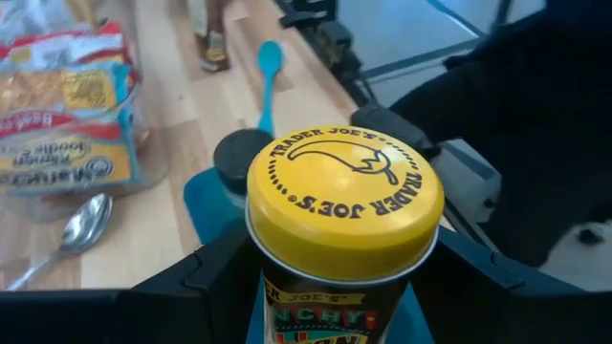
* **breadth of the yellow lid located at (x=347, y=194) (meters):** 0.044
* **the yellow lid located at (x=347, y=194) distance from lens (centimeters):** 6.8
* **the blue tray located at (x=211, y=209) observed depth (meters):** 0.253
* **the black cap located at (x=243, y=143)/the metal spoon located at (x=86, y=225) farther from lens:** metal spoon
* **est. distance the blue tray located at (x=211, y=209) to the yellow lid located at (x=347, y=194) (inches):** 8.1
